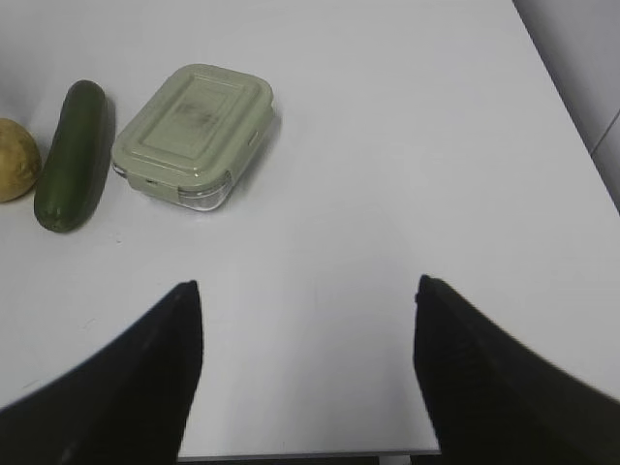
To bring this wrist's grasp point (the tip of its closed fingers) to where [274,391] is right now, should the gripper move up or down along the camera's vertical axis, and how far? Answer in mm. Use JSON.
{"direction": "down", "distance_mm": 100}

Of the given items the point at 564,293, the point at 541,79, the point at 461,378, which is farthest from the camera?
the point at 541,79

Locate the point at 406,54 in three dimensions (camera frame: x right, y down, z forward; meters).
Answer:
(0.111, -0.189, 0.563)

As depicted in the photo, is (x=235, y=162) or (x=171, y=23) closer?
(x=235, y=162)

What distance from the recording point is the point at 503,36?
585mm

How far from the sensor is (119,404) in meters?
0.072

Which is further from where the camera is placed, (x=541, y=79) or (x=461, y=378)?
(x=541, y=79)

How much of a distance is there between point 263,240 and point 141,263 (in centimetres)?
10.3

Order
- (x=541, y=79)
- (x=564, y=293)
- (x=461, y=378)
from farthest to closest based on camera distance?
(x=541, y=79) → (x=564, y=293) → (x=461, y=378)

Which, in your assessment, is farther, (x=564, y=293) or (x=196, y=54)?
(x=196, y=54)

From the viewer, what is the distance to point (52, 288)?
38.5cm

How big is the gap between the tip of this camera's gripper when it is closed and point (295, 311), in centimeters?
25.9

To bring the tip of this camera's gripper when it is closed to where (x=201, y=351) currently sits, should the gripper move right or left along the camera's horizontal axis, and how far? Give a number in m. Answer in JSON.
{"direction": "left", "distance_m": 0.027}

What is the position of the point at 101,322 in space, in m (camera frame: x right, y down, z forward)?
(-0.162, 0.083, 0.369)

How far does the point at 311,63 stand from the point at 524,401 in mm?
525

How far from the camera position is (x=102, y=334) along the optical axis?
363 millimetres

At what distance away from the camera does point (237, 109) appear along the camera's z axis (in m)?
0.421

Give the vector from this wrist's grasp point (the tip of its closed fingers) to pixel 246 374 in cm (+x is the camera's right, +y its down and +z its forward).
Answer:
(-4.6, 9.0, 22.5)

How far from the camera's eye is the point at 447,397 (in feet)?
0.325

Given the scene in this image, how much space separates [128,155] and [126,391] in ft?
1.131

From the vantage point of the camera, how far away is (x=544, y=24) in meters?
0.601

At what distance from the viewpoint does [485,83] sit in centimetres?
53.4

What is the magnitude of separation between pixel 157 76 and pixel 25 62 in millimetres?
157

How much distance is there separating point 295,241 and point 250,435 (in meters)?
0.156

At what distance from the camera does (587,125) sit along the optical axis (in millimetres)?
518

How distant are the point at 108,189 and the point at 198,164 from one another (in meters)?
0.119

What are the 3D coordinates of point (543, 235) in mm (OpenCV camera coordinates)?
(201, 18, 416)
